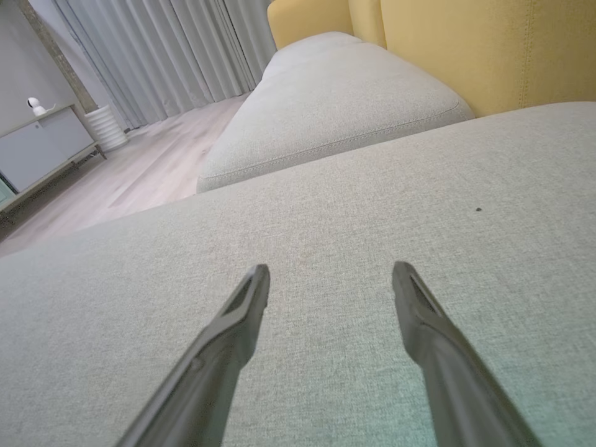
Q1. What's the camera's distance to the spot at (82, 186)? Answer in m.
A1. 2.36 m

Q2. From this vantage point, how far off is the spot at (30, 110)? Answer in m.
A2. 2.60 m

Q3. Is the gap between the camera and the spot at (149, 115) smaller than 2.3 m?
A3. No

